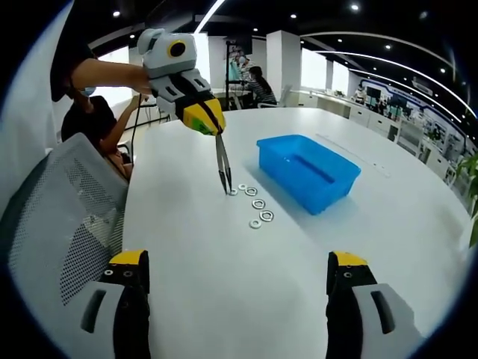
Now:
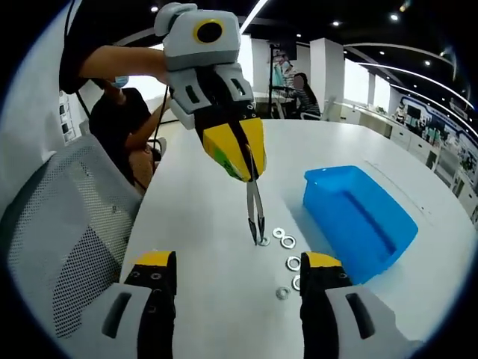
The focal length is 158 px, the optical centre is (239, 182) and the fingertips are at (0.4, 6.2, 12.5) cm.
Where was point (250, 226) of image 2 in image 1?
[221, 176]
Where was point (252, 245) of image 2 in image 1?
[224, 196]
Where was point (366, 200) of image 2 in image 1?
[313, 158]
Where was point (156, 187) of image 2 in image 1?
[137, 175]
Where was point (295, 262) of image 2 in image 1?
[260, 203]
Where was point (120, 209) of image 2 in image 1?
[110, 197]
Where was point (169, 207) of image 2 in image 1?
[152, 186]
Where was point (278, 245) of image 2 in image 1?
[243, 194]
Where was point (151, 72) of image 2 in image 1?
[132, 82]
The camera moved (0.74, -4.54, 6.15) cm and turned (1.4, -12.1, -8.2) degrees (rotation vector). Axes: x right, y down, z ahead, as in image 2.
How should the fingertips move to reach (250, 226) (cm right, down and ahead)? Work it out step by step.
Same point in image 1: (221, 176)
Lens distortion: small
Corrected for the turn = (221, 176) rotated by (-1.4, 12.1, 8.2) degrees = (255, 180)
Disparity in y = 180 - 226 = -46 px
Pixels from centre = 180 - 182 = -2 px
Depth = (focal length * move down - pixels from centre * move ahead) / disparity = (158 * (-4.54) - (-2) * 6.15) / (-46) = (-717.32 - (-12.3)) / (-46) = -705.02 / (-46) = 15.3 cm
Right of the camera = (x - centre x) * depth / focal length = (250 - 239) * 15.3 / 158 = 1.1 cm
Down from the camera = (y - centre y) * depth / focal length = (226 - 182) * 15.3 / 158 = 4.3 cm
From the fingertips = (right, down, depth) - fingertips = (1.1, 4.3, 15.3) - (0.4, 6.2, 12.5) = (0.7, -1.9, 2.8) cm
Between the fingers? no
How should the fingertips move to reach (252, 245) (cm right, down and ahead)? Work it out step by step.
Same point in image 1: (224, 196)
Lens distortion: too large to triangulate
Estimated depth ~ 17.4 cm
Right of the camera ~ 1.5 cm
Down from the camera ~ 7.4 cm
From the fingertips = (right, down, depth) - fingertips = (1.5, 7.4, 17.4) - (0.4, 6.2, 12.5) = (1.1, 1.2, 4.9) cm
Between the fingers? no
